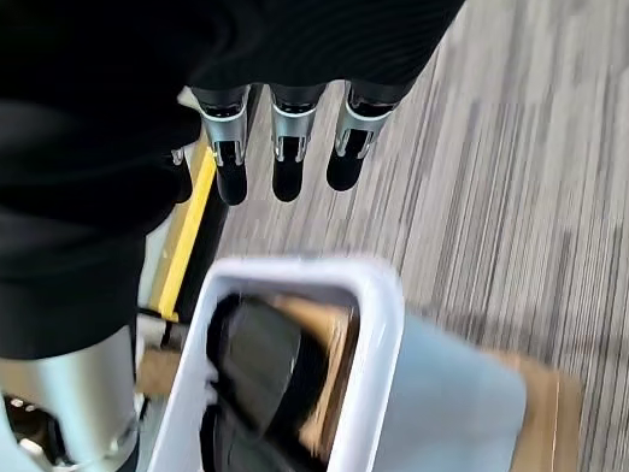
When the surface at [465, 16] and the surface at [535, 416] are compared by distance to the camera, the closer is the surface at [535, 416].
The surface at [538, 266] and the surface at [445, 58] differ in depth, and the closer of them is the surface at [538, 266].
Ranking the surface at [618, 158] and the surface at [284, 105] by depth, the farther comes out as the surface at [618, 158].
